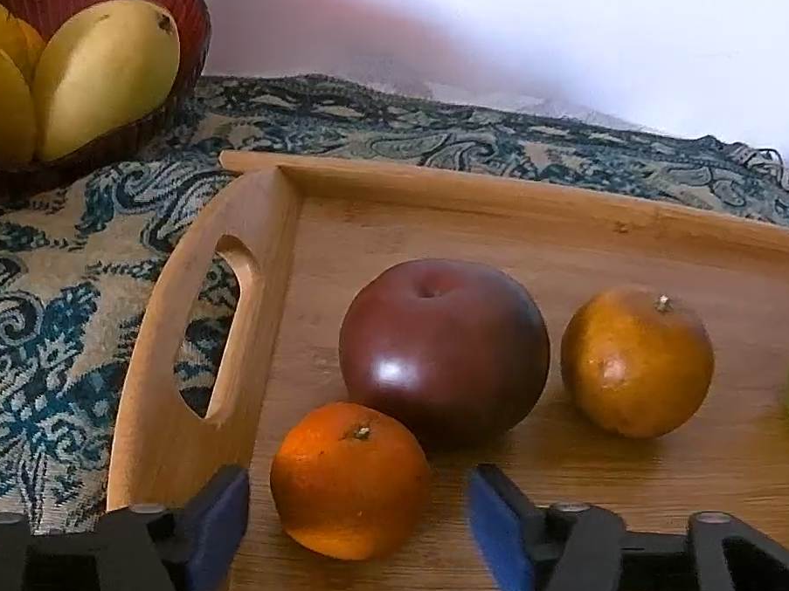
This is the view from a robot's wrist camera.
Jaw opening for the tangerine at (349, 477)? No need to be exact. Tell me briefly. 4 cm or so.
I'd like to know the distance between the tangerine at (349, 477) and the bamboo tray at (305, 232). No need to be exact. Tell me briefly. 16 cm
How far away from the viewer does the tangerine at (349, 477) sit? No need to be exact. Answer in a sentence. Its depth is about 16 cm.
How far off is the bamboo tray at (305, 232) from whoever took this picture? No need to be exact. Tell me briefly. About 29 cm from the camera.
